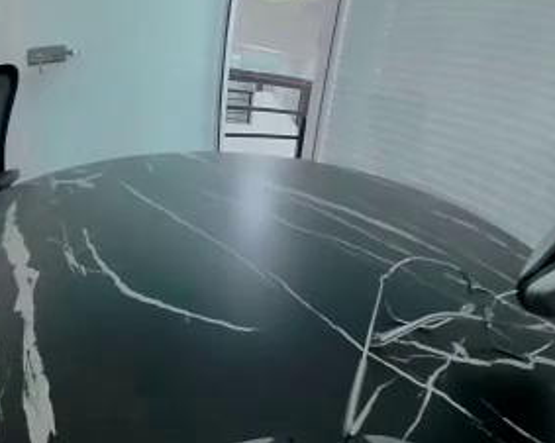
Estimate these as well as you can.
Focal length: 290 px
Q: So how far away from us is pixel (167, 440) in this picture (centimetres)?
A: 9.6
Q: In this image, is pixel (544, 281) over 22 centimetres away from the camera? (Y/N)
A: N
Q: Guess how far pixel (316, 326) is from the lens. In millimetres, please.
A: 167
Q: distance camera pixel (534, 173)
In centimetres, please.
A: 39.4
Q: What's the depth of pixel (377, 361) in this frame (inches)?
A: 5.6
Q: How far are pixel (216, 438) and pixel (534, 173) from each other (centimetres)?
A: 56.3
